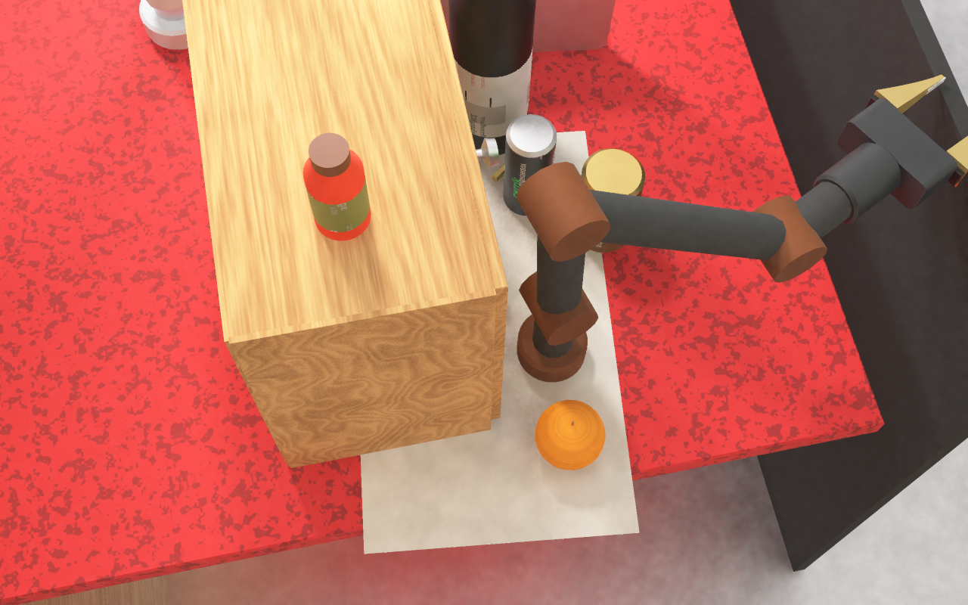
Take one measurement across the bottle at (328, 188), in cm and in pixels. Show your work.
Physical size ≈ 4.5 cm
Endpoints: (307, 194), (365, 179)
Size in pixels = √((365 − 307)² + (194 − 179)²) = 60 px
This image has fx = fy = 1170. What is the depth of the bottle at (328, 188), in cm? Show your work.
Depth = focal length × physical size ÷ size in pixels = 1170 × 4.5 ÷ 60 = 87.8 cm
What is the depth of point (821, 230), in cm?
109.5
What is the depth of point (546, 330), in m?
1.12
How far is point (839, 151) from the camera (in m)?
1.48
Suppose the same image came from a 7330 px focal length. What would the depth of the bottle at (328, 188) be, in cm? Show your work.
Depth = focal length × physical size ÷ size in pixels = 7330 × 4.5 ÷ 60 = 549.8 cm
